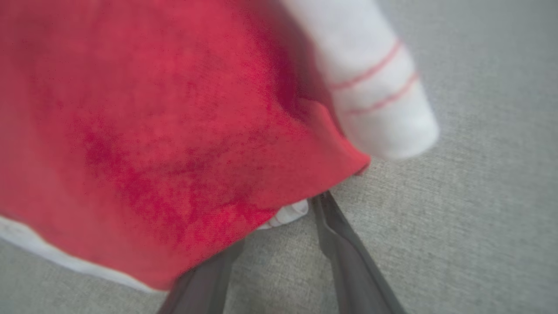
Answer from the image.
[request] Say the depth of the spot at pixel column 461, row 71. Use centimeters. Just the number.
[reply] 13
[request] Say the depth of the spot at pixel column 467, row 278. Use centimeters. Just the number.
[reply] 8
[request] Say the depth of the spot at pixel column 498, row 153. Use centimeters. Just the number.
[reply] 11
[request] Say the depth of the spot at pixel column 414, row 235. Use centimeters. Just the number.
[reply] 9
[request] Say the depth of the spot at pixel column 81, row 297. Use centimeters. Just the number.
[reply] 10
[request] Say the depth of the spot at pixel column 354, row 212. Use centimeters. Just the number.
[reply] 10
